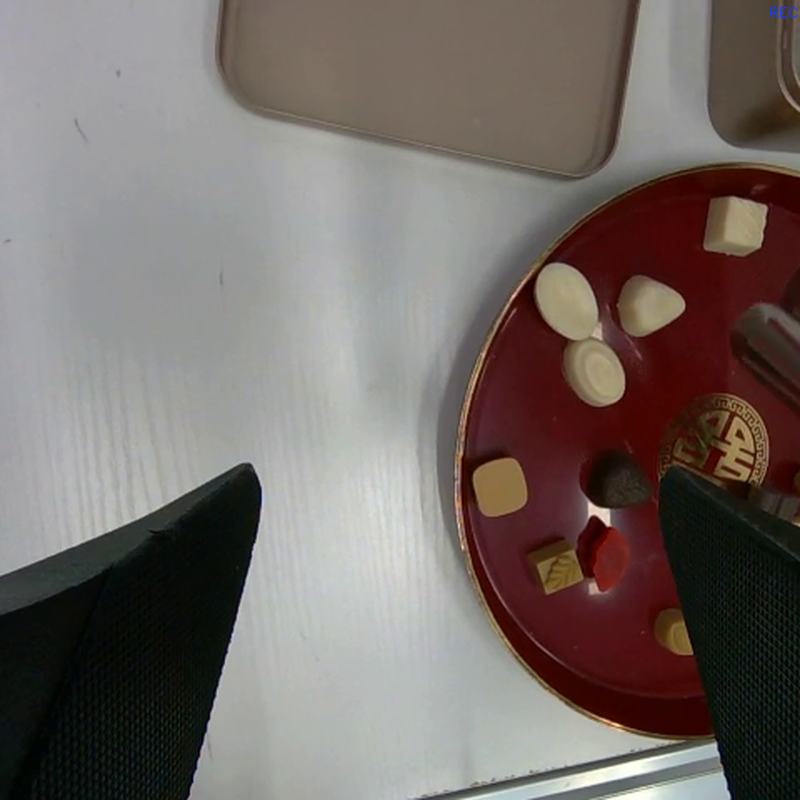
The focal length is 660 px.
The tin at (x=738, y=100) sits 11in from the gripper's fingertips.
